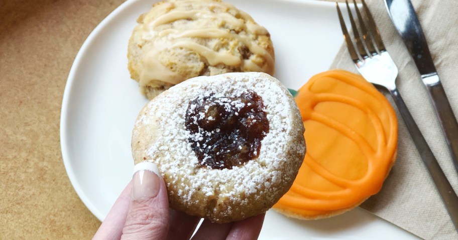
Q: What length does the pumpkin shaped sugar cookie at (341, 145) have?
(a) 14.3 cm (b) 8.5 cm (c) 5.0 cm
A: b
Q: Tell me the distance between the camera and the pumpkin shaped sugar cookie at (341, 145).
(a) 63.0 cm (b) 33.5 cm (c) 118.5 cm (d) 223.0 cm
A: b
